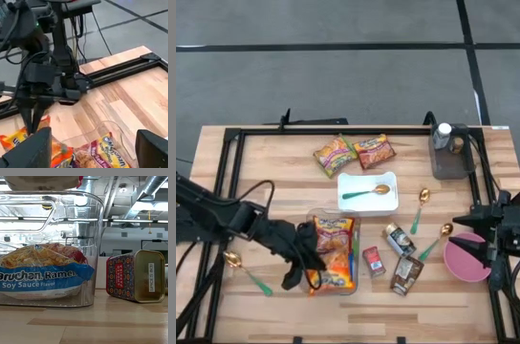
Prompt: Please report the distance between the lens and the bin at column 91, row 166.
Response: The depth at the bin at column 91, row 166 is 51.3 centimeters.

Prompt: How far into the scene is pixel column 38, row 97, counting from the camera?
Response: By my estimate, pixel column 38, row 97 is 44.8 centimeters from the camera.

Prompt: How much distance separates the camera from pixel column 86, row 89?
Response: From the viewpoint of this photo, pixel column 86, row 89 is 86.6 centimeters away.

